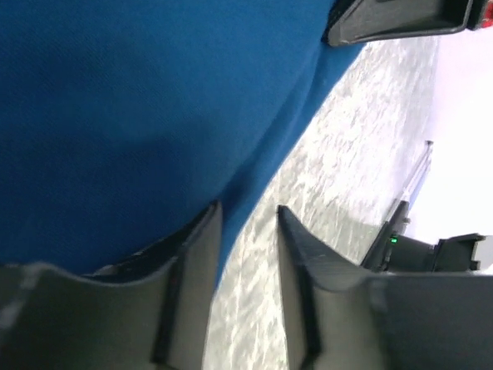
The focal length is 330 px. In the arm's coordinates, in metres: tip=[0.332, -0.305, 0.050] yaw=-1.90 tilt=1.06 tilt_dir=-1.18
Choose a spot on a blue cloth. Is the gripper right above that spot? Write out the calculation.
Blue cloth: at (157, 91)
Spot straight below the gripper: (222, 203)
Error right in the picture ~ -0.036 m
Error up in the picture ~ 0.053 m
Picture right, in the arm's axes = (cos(yaw), sin(yaw)) = (cos(-1.90), sin(-1.90)) = (-0.323, -0.946)
Picture up, in the arm's axes = (-sin(yaw), cos(yaw)) = (0.946, -0.323)
Move = error right * picture right + error up * picture up = -0.036 * (-0.323, -0.946) + 0.053 * (0.946, -0.323) = (0.062, 0.017) m
New position = tip + move = (0.332, -0.305) + (0.062, 0.017) = (0.394, -0.288) m
Distance to move = sqrt(0.062**2 + 0.017**2) = 0.064 m
Lined up (within 0.02 m)? 0.064 >= 0.02, so no
